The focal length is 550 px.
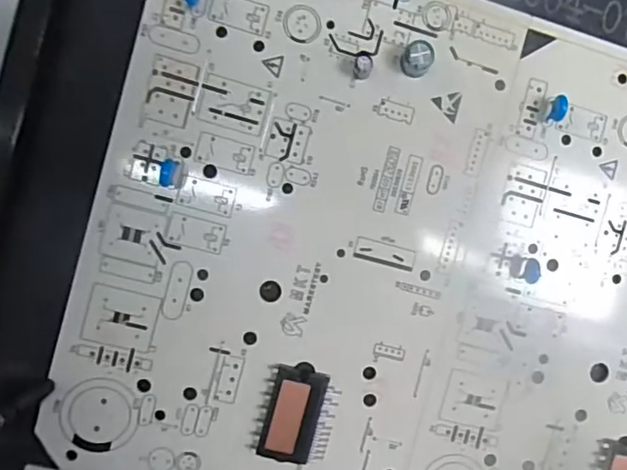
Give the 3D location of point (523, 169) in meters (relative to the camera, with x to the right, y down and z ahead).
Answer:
(0.079, -0.025, 0.201)

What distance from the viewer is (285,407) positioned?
0.661 ft

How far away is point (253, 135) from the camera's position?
201mm

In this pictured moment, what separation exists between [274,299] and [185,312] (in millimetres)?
31

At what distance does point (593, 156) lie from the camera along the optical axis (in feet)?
0.657

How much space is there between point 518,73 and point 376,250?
8.5cm

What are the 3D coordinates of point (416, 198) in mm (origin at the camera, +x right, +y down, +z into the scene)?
(38, -14, 202)

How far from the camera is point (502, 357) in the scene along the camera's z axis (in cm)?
20.5

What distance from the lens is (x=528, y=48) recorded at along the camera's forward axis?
0.653ft

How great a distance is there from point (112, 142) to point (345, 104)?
3.17 inches

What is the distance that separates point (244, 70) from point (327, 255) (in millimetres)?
71

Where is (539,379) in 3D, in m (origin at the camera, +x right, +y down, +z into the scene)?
(0.088, 0.056, 0.205)

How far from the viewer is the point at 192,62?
0.199 meters

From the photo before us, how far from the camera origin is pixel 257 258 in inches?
8.04

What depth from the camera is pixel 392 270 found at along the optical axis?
204 mm

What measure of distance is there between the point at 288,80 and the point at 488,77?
0.073 m

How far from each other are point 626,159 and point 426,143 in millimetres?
79

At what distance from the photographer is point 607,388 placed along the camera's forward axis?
0.205 meters
